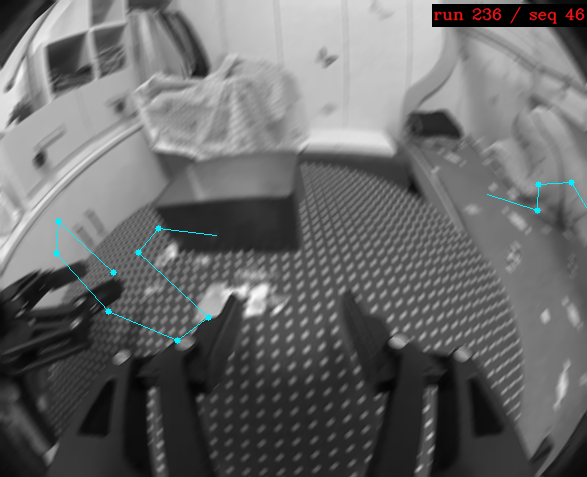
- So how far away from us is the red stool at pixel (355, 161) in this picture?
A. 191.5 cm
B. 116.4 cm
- B
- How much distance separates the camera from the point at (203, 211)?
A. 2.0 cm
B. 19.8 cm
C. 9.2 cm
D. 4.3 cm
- B
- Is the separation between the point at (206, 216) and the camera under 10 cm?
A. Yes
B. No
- B
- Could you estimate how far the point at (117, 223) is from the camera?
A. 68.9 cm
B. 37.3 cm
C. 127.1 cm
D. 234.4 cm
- A
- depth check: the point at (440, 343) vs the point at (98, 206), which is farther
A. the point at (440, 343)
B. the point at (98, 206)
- B
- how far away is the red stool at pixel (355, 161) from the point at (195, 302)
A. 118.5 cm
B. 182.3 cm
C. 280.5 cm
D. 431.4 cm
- A
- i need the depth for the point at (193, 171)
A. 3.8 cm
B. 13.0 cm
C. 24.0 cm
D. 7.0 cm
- C
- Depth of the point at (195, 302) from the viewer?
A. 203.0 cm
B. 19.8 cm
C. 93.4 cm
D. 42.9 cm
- B
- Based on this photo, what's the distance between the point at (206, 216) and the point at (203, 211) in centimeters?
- 0.6 cm
